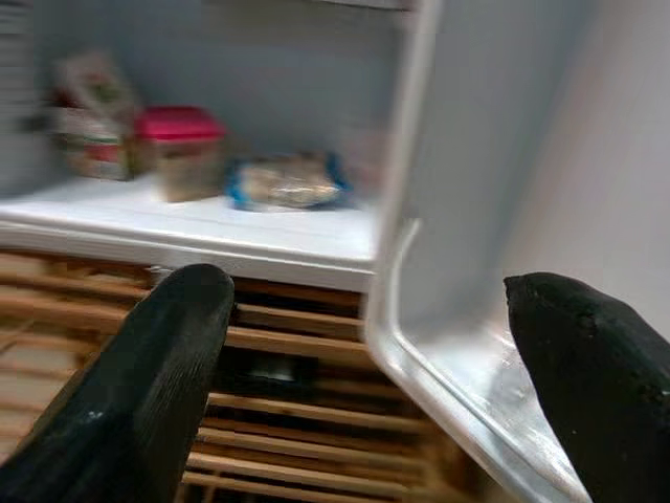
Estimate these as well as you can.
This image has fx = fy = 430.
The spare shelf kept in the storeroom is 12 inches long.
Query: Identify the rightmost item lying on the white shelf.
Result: It is a clear plastic packet with blue ends and pale contents.
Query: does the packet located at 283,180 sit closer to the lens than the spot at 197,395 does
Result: no
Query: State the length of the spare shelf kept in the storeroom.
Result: 12 inches
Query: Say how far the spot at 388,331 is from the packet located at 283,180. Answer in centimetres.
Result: 26.7 centimetres
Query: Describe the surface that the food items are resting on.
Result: They are resting on a white shelf inside a cabinet or refrigerator-like compartment.
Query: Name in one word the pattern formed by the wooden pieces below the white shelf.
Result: Slatted
